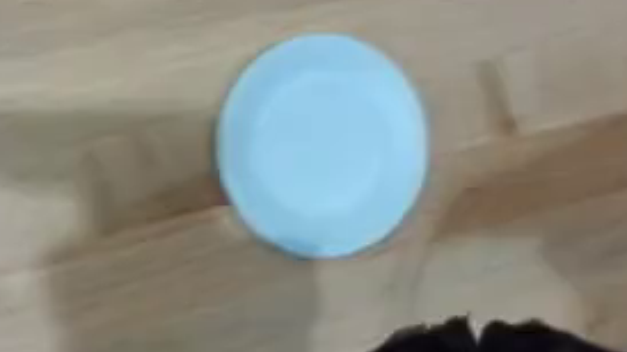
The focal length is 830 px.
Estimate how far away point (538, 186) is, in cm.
48.1
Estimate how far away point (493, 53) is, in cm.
46.7
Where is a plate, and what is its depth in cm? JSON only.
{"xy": [321, 129], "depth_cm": 43.7}
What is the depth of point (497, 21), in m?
0.466
